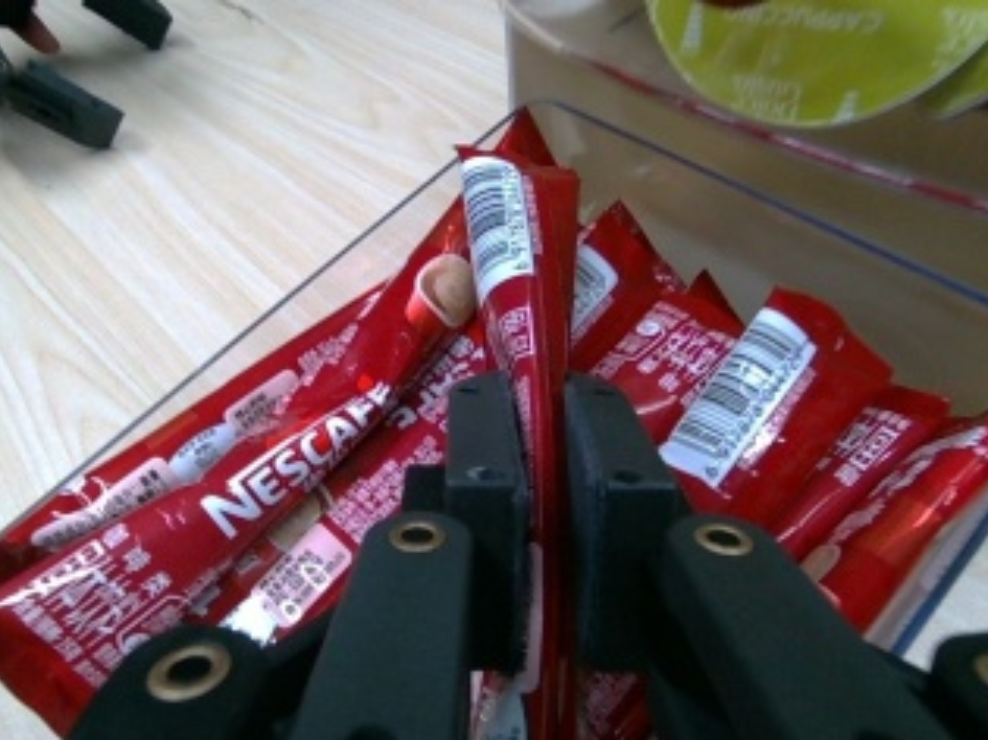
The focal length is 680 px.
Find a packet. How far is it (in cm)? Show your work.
Location: (798, 377)
Opposite edges: (716, 370), (820, 456)
Apparent size = √((820 − 716)² + (456 − 370)²) = 135 px
Physical size ≈ 2.2 cm
Distance = focal length × physical size / apparent size = 680 × 2.2 / 135 = 11.1 cm
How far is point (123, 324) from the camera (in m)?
0.25
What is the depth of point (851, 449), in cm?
11.5
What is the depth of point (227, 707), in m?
0.05
